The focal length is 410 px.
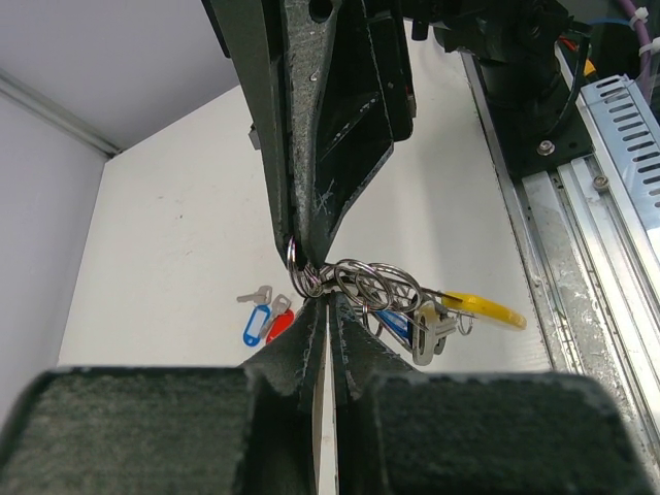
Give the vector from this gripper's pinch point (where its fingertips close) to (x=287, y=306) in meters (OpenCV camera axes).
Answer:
(-0.048, 0.043, 0.299)

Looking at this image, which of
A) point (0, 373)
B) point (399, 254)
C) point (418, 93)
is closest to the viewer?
point (399, 254)

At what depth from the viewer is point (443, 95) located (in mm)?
450

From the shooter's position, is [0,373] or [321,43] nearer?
[321,43]

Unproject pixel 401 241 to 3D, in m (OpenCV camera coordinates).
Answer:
(0.072, -0.010, 0.409)

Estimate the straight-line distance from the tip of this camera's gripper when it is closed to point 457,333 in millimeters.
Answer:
232

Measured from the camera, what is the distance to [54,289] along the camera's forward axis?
2.287 ft

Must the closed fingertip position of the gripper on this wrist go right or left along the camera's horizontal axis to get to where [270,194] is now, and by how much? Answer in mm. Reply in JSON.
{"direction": "left", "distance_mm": 19}

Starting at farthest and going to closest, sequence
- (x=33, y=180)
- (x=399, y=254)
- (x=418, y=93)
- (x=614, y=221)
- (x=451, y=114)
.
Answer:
(x=33, y=180) → (x=418, y=93) → (x=451, y=114) → (x=399, y=254) → (x=614, y=221)

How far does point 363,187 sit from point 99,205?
76.4 centimetres

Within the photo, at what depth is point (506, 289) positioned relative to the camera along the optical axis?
1.116 ft

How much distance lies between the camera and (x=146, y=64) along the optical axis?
70.0 centimetres

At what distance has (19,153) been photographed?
71.0 centimetres

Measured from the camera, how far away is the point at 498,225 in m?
0.364

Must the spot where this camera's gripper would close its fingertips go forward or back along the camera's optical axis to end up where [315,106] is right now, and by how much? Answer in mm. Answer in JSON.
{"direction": "back", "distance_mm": 23}

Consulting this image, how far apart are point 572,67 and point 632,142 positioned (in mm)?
103

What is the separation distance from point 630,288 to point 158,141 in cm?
74.0

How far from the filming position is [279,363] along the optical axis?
0.083 meters

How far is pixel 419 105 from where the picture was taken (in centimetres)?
46.2

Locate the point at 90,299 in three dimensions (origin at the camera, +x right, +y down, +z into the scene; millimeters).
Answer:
(-399, 80, 666)

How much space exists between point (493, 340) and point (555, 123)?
0.661 feet

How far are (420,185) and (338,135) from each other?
0.950 feet

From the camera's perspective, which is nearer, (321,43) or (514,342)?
(321,43)

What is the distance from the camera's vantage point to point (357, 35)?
0.147 meters

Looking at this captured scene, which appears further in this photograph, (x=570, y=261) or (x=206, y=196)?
(x=206, y=196)

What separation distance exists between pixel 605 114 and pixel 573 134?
3.3 centimetres

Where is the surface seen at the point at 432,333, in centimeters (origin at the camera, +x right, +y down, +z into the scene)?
(4.3, 3.5, 17.2)
